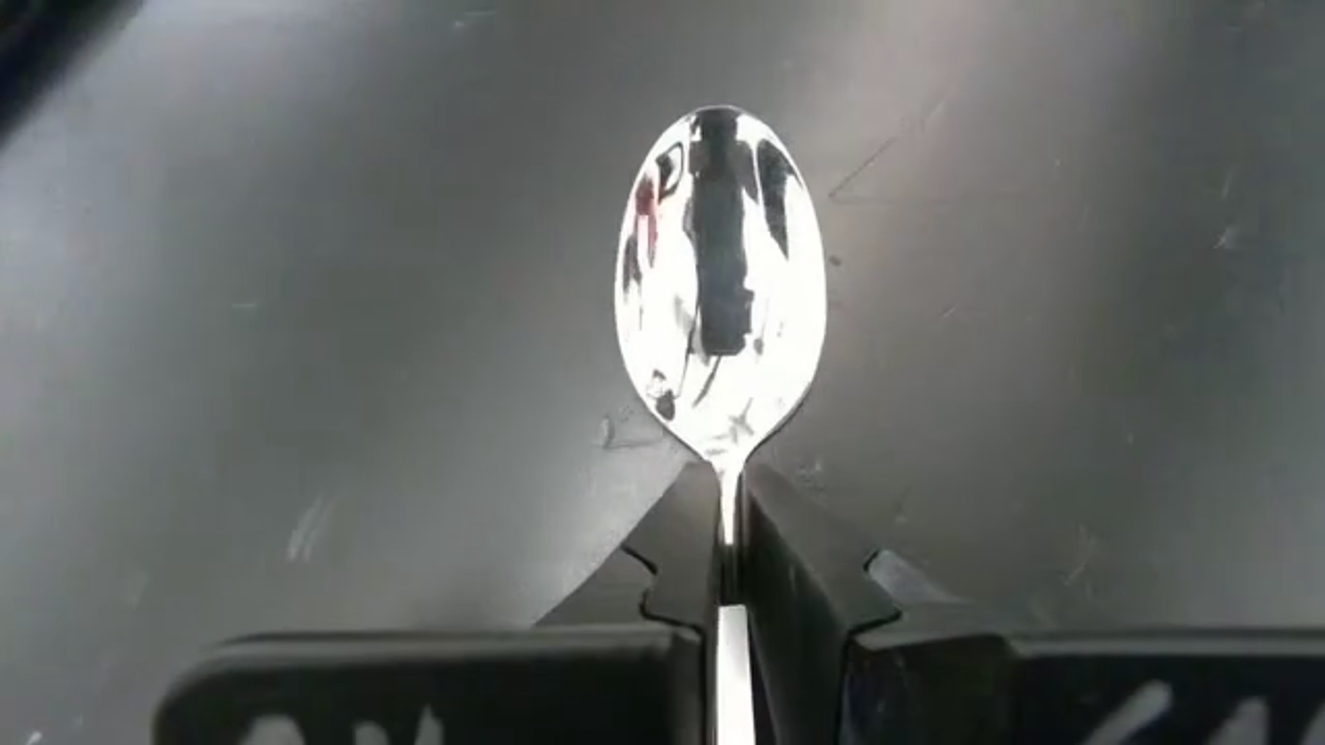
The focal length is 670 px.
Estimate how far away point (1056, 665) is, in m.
0.035
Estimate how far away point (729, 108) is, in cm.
11.5
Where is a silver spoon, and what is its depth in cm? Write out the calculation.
Pixel: (719, 290)
Endpoints: (617, 325), (825, 325)
Span in the image = 825 − 617 = 208 px
Actual span ≈ 3.3 cm
Depth = focal length × actual span ÷ span in the image = 670 × 3.3 ÷ 208 = 10.6 cm
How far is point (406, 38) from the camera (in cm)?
13.3
